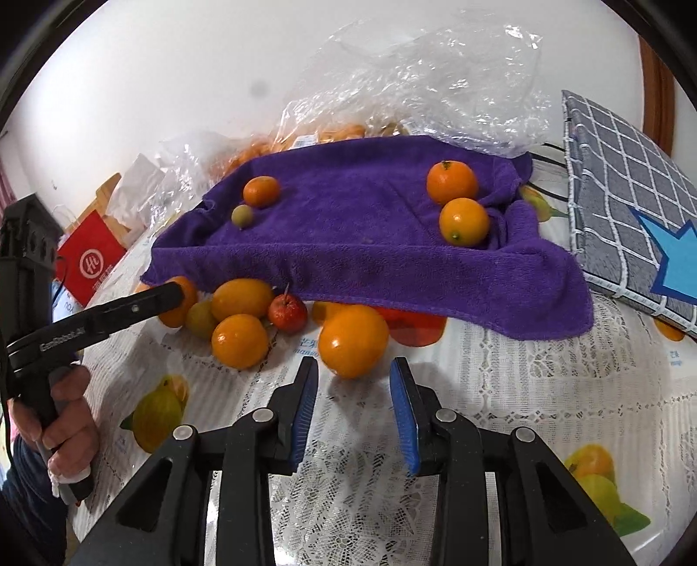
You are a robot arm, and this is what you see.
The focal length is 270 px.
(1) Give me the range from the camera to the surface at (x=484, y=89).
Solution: That's 20.7 cm.
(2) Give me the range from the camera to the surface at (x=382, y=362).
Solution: That's 13.5 cm.
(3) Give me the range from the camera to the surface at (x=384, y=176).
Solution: That's 26.2 cm.
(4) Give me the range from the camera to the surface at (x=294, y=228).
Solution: That's 23.2 cm.
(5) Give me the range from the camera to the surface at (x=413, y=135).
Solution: That's 25.7 cm.
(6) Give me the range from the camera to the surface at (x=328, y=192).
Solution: That's 26.6 cm.
